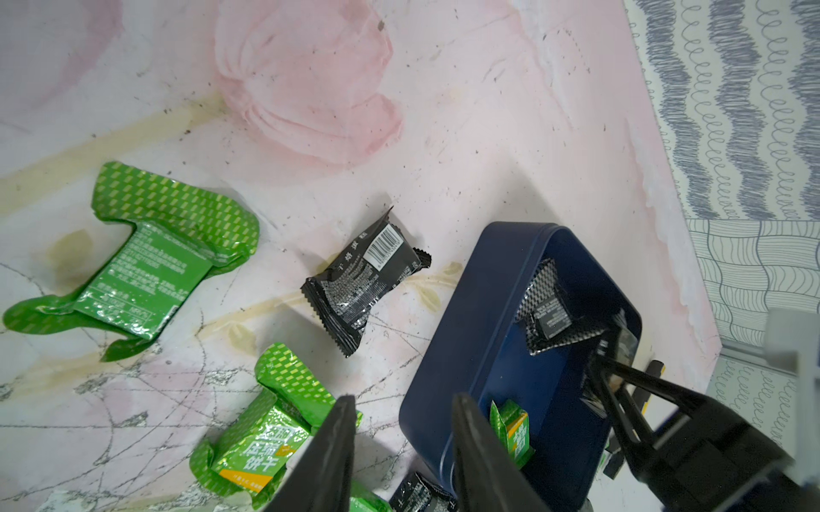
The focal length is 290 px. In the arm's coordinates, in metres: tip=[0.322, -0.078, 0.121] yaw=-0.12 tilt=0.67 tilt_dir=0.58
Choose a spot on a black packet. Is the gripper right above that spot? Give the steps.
Black packet: at (377, 260)
Going straight down, the gripper lands at: (329, 333)
Offset right in the image ≈ 0.027 m
Offset up in the image ≈ 0.040 m
Image right, in the arm's axes = (cos(yaw), sin(yaw)) = (cos(-0.12), sin(-0.12)) = (0.993, -0.120)
Image up, in the arm's axes = (-sin(yaw), cos(yaw)) = (0.120, 0.993)
Move = offset right × image right + offset up × image up = 0.027 × (0.993, -0.120) + 0.040 × (0.120, 0.993) = (0.032, 0.036) m
Goal = tip + move = (0.322, -0.078) + (0.032, 0.036) = (0.354, -0.042) m
Distance to move = √(0.032² + 0.036²) = 0.048 m
Lined up (within 0.02 m)? 0.048 ≥ 0.02, so no
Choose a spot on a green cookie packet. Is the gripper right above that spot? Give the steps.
Green cookie packet: at (243, 464)
Going straight down, the gripper lands at: (329, 333)
Offset right in the image ≈ -0.046 m
Offset up in the image ≈ -0.060 m
Image right, in the arm's axes = (cos(yaw), sin(yaw)) = (cos(-0.12), sin(-0.12)) = (0.993, -0.120)
Image up, in the arm's axes = (-sin(yaw), cos(yaw)) = (0.120, 0.993)
Move = offset right × image right + offset up × image up = -0.046 × (0.993, -0.120) + (-0.060) × (0.120, 0.993) = (-0.053, -0.054) m
Goal = tip + move = (0.322, -0.078) + (-0.053, -0.054) = (0.269, -0.132) m
Distance to move = √((-0.053)² + (-0.054)²) = 0.076 m
Lined up (within 0.02 m)? 0.076 ≥ 0.02, so no
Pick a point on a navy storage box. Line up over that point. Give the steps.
Navy storage box: at (476, 359)
Going straight down, the gripper lands at: (329, 333)
Offset right in the image ≈ 0.087 m
Offset up in the image ≈ -0.023 m
Image right, in the arm's axes = (cos(yaw), sin(yaw)) = (cos(-0.12), sin(-0.12)) = (0.993, -0.120)
Image up, in the arm's axes = (-sin(yaw), cos(yaw)) = (0.120, 0.993)
Move = offset right × image right + offset up × image up = 0.087 × (0.993, -0.120) + (-0.023) × (0.120, 0.993) = (0.084, -0.033) m
Goal = tip + move = (0.322, -0.078) + (0.084, -0.033) = (0.406, -0.111) m
Distance to move = √(0.084² + (-0.033)²) = 0.090 m
Already lined up (within 0.02 m)? 0.090 ≥ 0.02, so no
